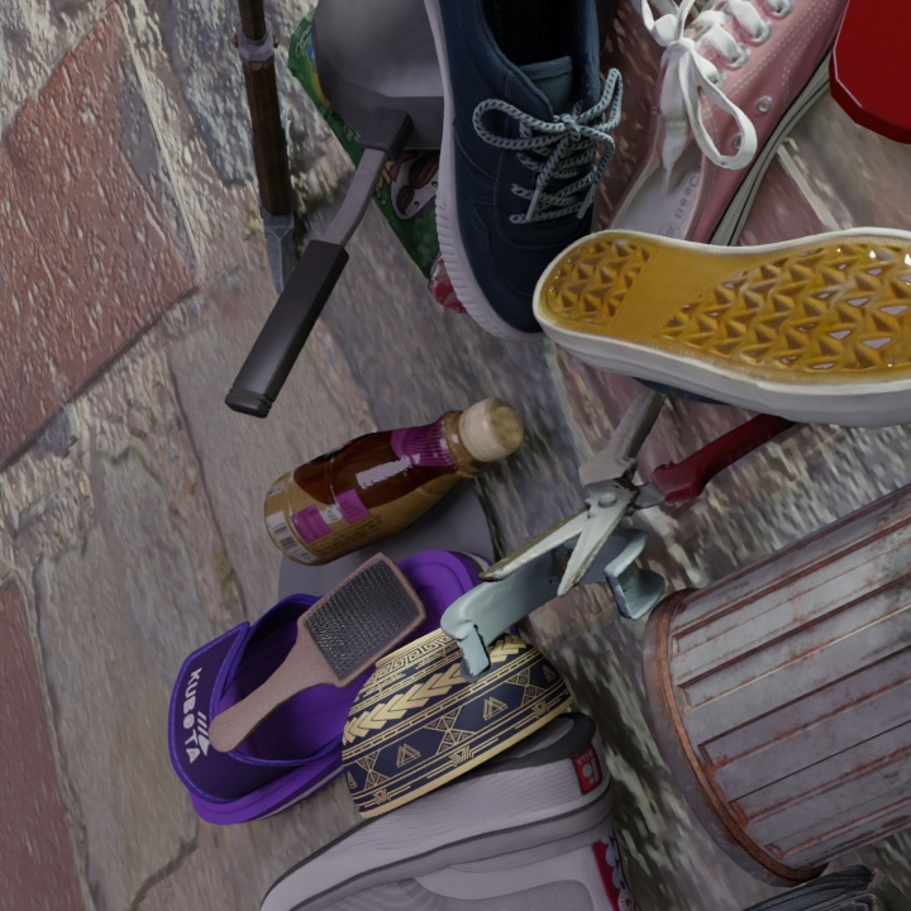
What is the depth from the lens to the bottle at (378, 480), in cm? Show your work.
Opposite edges: (271, 537), (518, 413)
True size across the line of sight ~ 15.7 cm
Apparent size = sqrt((518 - 271)**2 + (537 - 413)**2) = 276 px
Focal length ~ 1160 px
Distance from the camera = focal length * true size / apparent size = 1160 * 15.7 / 276 = 66.0 cm
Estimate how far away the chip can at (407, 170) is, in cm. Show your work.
Opposite edges: (291, 36), (465, 311)
True size across the line of sight ~ 19.5 cm
Apparent size = sqrt((465 - 291)**2 + (311 - 36)**2) = 325 px
Distance from the camera = focal length * true size / apparent size = 1160 * 19.5 / 325 = 69.6 cm
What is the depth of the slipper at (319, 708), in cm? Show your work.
Opposite edges: (171, 761), (481, 579)
True size across the line of sight ~ 20.5 cm
Apparent size = sqrt((481 - 171)**2 + (761 - 579)**2) = 359 px
Distance from the camera = focal length * true size / apparent size = 1160 * 20.5 / 359 = 66.2 cm
